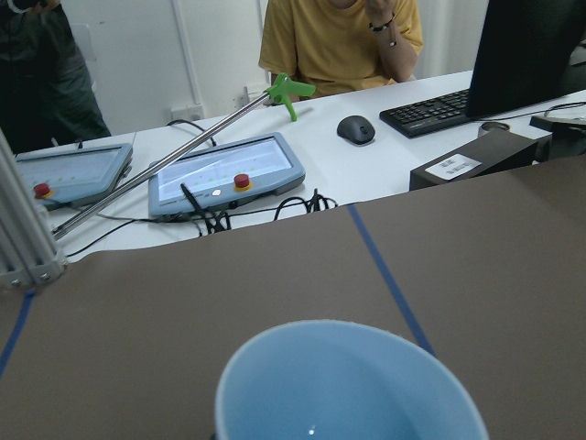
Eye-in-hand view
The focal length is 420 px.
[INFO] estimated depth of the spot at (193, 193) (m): 0.78
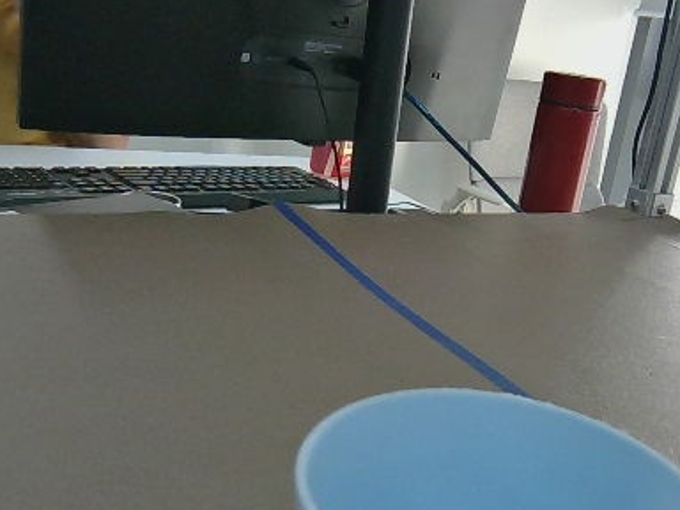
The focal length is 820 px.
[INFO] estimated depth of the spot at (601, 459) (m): 0.18
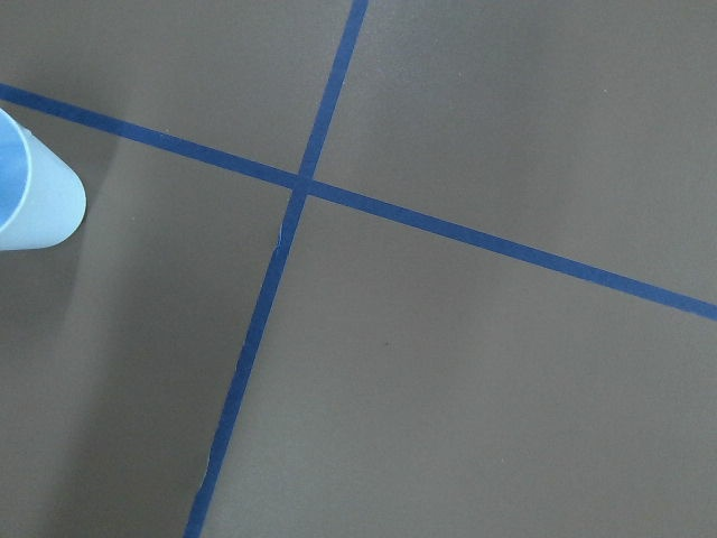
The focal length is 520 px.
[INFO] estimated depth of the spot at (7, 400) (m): 0.32
